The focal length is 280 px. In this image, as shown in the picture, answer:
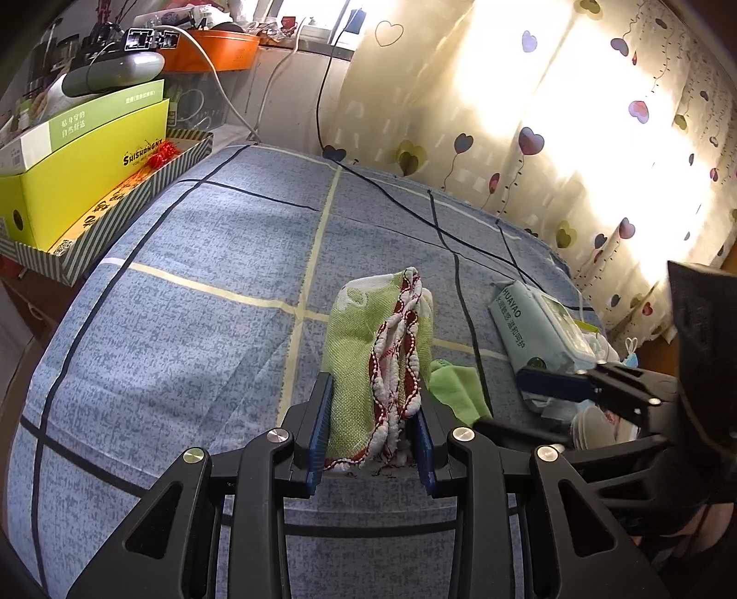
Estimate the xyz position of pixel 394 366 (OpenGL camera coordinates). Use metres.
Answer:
(0.010, -0.021, -0.104)

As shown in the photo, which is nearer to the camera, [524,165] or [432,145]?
[432,145]

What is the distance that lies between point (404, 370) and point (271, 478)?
0.202 ft

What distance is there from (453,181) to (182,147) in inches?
20.21

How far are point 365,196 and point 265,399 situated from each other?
32.9 cm

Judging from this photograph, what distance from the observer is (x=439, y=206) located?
46.7cm

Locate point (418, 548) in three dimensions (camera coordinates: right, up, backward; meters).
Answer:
(0.033, -0.150, -0.128)

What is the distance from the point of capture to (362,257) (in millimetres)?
294

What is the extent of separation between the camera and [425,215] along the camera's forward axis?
1.424ft

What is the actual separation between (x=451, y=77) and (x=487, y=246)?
32.1 cm

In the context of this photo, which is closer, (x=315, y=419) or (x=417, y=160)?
(x=315, y=419)

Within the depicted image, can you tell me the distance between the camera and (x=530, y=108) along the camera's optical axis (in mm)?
415

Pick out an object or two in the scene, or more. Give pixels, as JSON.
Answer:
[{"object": "yellow box", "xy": [78, 184]}, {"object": "striped tray", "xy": [120, 217]}]

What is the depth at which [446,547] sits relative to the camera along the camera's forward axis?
132mm

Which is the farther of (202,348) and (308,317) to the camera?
(308,317)

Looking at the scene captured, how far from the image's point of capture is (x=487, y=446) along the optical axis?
0.233 ft

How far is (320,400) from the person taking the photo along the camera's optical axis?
0.320ft

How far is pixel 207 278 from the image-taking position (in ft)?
0.666
